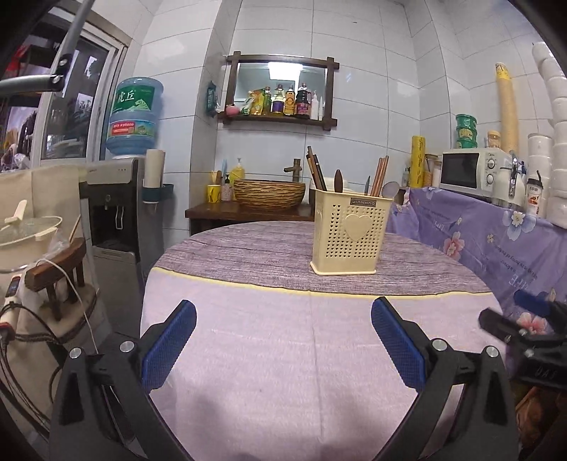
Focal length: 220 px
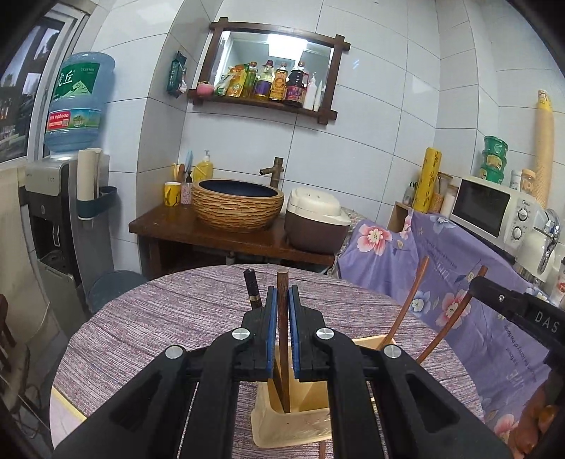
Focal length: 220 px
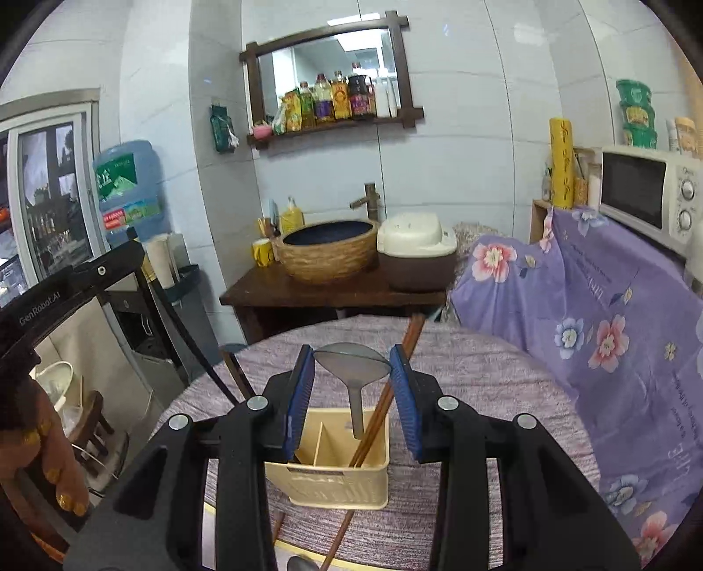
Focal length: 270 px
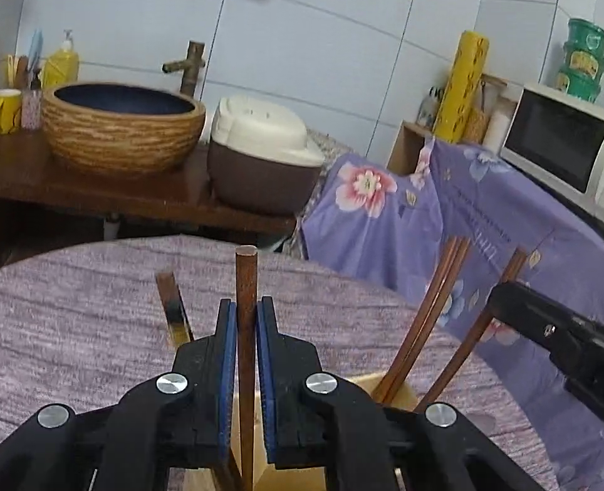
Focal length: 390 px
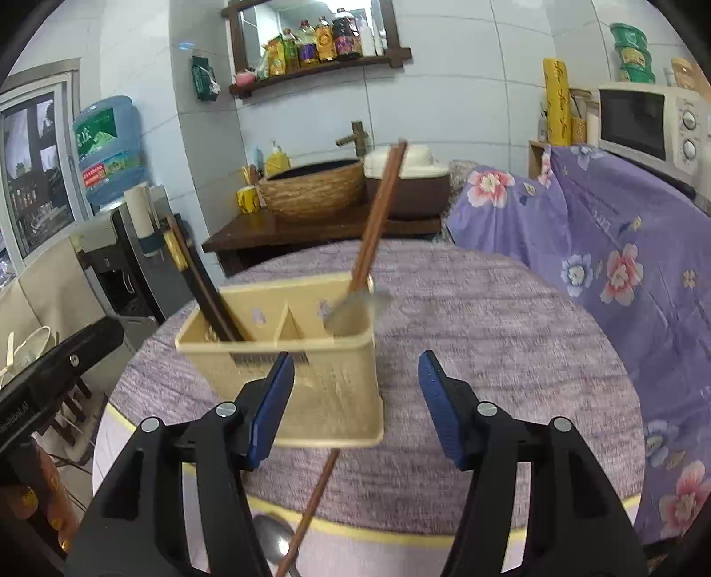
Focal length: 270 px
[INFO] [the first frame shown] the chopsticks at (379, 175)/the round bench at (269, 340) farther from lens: chopsticks
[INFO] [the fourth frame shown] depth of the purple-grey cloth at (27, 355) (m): 0.307
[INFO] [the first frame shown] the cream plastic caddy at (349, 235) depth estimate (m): 0.382
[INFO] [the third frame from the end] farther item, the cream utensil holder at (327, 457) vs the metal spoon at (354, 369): cream utensil holder
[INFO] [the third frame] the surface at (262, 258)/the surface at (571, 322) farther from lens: surface at (262, 258)
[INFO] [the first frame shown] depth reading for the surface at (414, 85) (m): 1.171
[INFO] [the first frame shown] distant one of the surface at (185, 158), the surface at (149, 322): surface at (185, 158)
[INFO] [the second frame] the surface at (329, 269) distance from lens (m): 0.780
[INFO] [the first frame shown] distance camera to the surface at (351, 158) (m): 1.360
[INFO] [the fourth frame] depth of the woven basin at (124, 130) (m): 0.627
